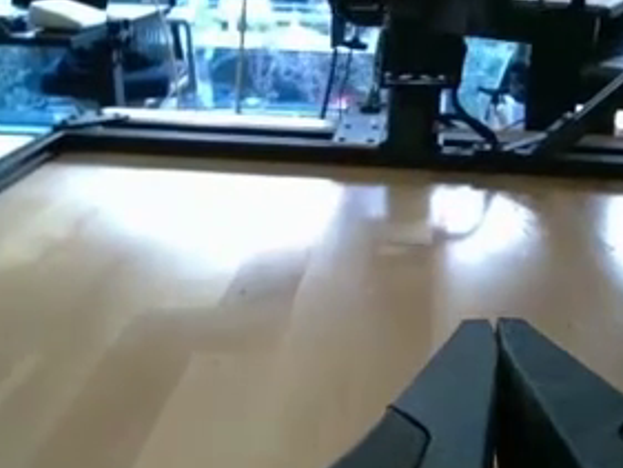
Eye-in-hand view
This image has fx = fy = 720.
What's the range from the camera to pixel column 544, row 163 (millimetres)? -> 724mm
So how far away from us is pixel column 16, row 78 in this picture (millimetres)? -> 3537mm
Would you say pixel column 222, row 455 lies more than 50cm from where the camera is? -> no
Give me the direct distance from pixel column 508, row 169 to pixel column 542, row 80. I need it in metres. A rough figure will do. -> 0.32m
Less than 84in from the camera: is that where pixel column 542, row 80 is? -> yes
